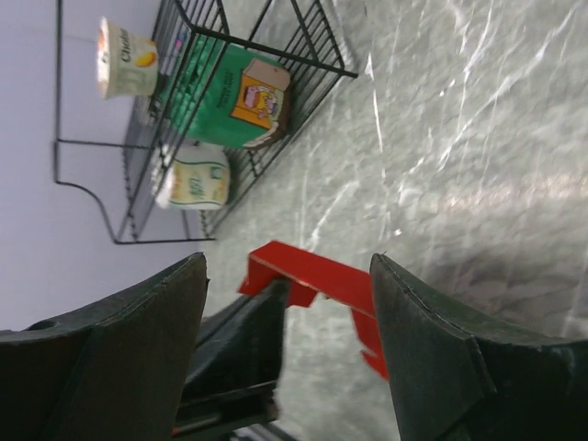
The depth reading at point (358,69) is 36.0 cm.
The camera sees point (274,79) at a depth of 41.0 cm.
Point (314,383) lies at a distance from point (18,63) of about 73.1 cm.
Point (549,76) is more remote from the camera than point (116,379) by 14.7 cm.
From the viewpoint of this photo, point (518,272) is 24.2 cm away.
